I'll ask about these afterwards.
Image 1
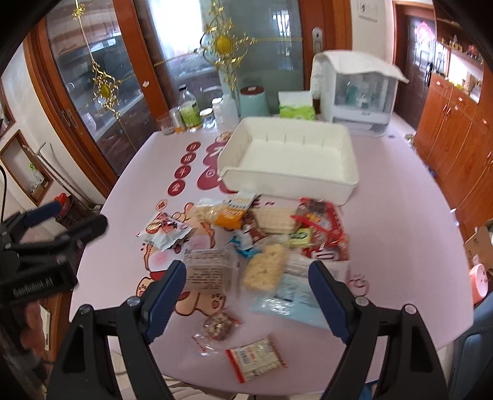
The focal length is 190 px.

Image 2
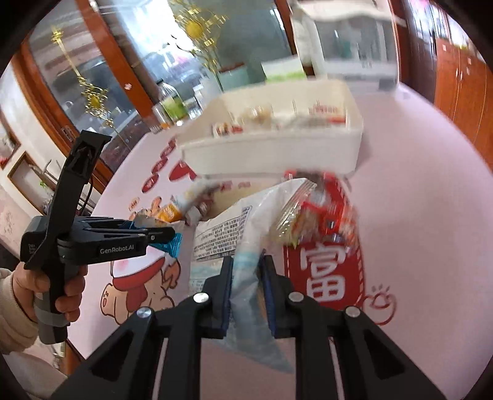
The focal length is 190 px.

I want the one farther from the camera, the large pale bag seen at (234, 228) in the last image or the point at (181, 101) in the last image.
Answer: point at (181, 101) in the last image
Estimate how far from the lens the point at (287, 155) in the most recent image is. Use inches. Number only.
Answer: 9.4
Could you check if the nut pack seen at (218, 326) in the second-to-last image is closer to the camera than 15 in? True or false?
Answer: True.
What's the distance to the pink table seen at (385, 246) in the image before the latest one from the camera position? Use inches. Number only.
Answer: 12.4
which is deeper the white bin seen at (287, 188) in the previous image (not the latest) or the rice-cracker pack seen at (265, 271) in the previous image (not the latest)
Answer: white bin
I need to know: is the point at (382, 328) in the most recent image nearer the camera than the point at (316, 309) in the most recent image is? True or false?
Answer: False.
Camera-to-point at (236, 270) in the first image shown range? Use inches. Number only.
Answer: 12.8
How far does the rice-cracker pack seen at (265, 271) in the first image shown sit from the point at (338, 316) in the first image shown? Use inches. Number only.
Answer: 8.7
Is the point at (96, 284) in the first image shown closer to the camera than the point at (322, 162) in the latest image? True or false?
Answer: False.
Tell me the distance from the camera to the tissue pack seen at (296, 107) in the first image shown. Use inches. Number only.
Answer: 22.3
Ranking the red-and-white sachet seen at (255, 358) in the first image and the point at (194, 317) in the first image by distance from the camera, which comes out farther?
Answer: point at (194, 317) in the first image
